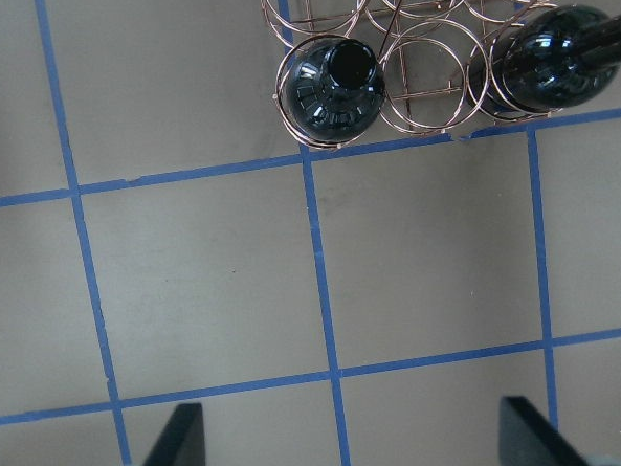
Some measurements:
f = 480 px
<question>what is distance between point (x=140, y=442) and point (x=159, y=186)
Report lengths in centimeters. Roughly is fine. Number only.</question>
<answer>29</answer>
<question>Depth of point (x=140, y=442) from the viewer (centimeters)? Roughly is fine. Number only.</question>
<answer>55</answer>
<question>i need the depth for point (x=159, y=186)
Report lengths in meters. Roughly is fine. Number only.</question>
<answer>0.51</answer>
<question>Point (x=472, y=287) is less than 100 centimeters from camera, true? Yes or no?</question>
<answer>yes</answer>
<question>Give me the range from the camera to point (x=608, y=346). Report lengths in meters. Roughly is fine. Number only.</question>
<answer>0.54</answer>
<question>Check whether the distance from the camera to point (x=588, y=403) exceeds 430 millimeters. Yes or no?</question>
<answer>yes</answer>
